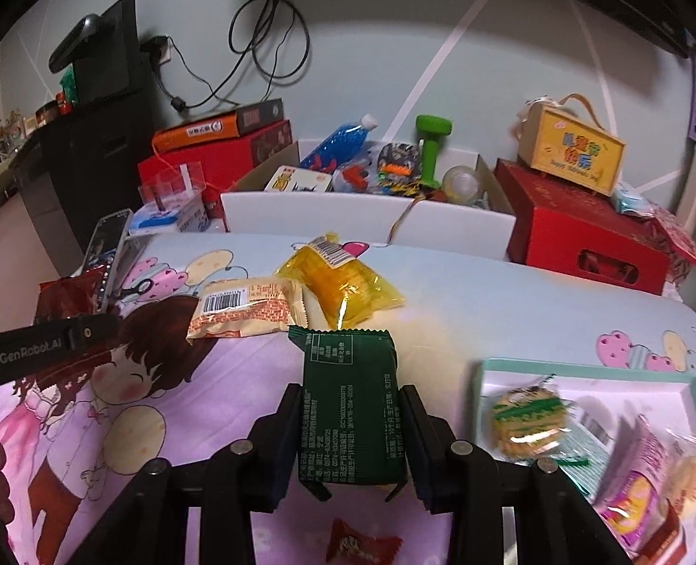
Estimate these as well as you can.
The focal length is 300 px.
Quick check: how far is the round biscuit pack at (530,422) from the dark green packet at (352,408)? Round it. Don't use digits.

Four inches

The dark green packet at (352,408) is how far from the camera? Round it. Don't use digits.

Four inches

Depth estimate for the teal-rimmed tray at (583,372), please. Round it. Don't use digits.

Seven inches

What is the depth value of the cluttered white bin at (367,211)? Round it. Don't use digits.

Fourteen inches

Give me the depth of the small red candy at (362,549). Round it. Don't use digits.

Four inches

